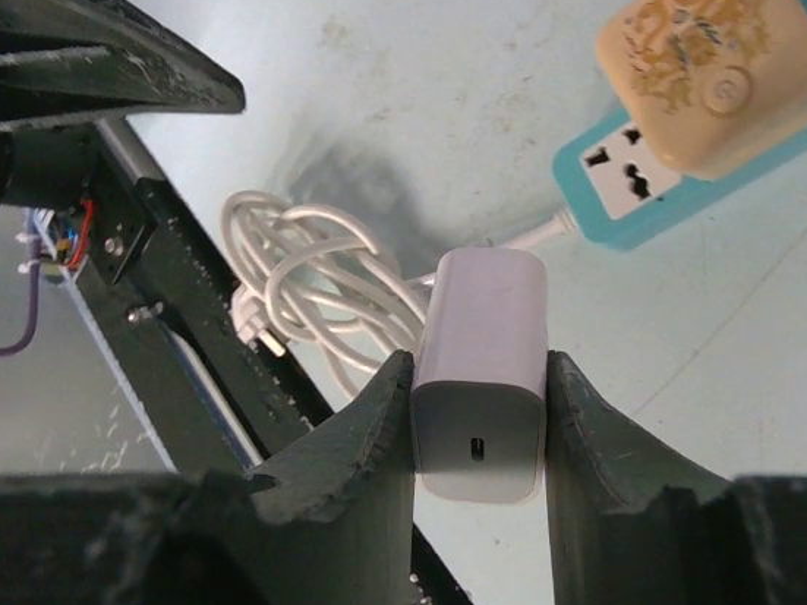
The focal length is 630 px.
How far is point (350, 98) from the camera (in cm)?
37.7
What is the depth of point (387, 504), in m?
0.10
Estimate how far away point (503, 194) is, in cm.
32.5
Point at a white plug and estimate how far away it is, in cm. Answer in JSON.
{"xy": [481, 371], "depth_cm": 11.8}
